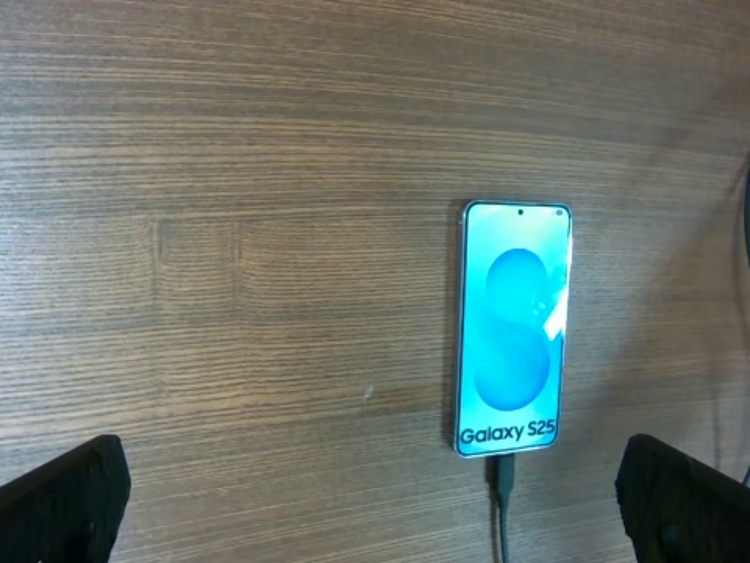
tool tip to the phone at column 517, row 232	22 centimetres
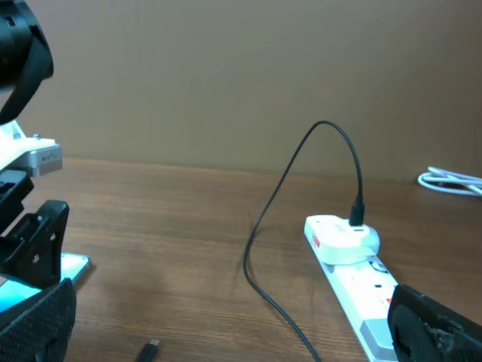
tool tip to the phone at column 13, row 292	33 centimetres
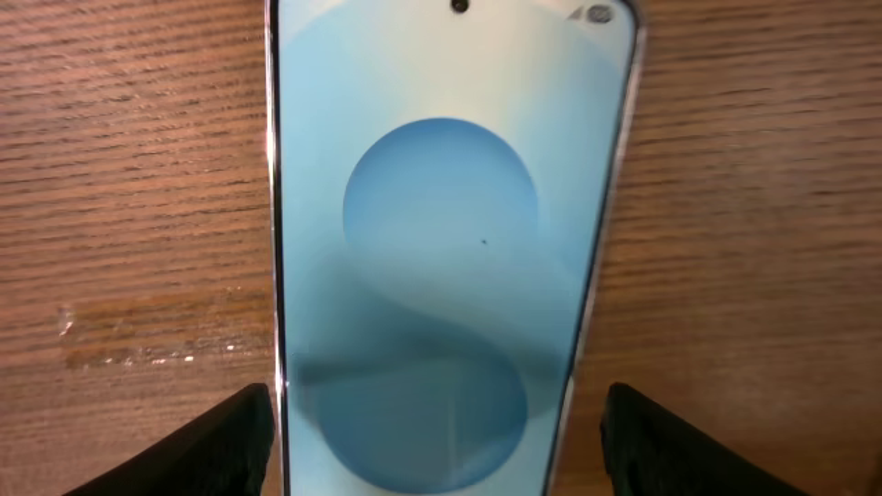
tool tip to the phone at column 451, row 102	6 centimetres
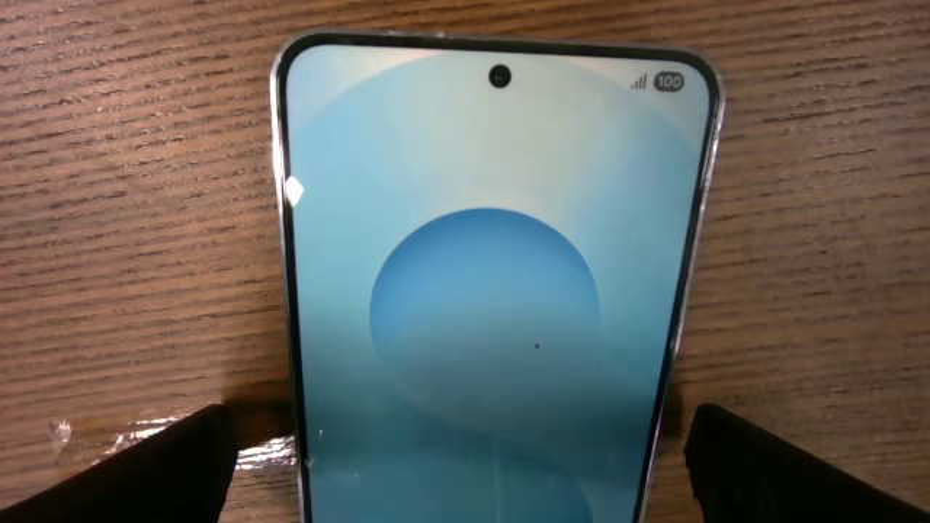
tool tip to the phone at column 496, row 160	5 centimetres
